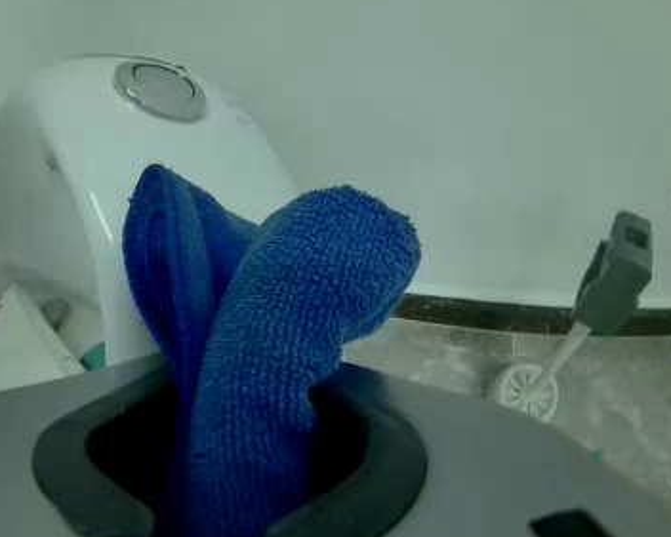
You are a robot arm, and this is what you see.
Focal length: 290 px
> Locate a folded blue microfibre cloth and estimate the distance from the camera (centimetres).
[265, 343], 7 cm
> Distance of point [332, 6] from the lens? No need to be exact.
approx. 27 cm
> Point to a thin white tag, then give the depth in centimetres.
not visible
